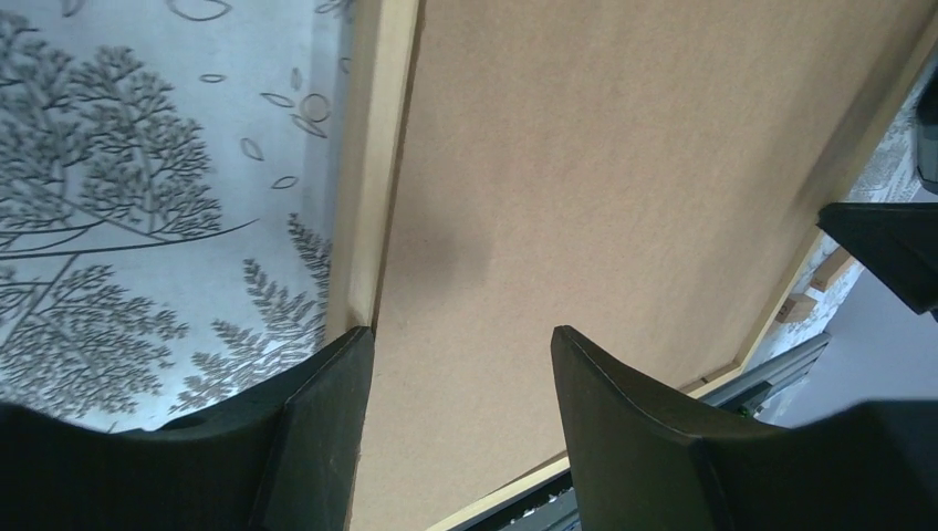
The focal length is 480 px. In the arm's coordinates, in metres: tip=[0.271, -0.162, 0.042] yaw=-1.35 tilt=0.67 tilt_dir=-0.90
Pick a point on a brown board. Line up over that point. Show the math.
Brown board: at (636, 135)
Spot straight below the gripper: (424, 292)
Error right in the image ≈ 0.100 m
Error up in the image ≈ 0.036 m
Image right, in the arm's axes = (cos(yaw), sin(yaw)) = (cos(-1.35), sin(-1.35)) = (0.219, -0.976)
Image up, in the arm's axes = (-sin(yaw), cos(yaw)) = (0.976, 0.219)
Move = error right × image right + error up × image up = 0.100 × (0.219, -0.976) + 0.036 × (0.976, 0.219) = (0.057, -0.090) m
Target = tip + move = (0.271, -0.162) + (0.057, -0.090) = (0.328, -0.252) m
Length of the move = √(0.057² + (-0.090)²) = 0.107 m
Lined up before the move (within 0.02 m)? 0.107 ≥ 0.02, so no
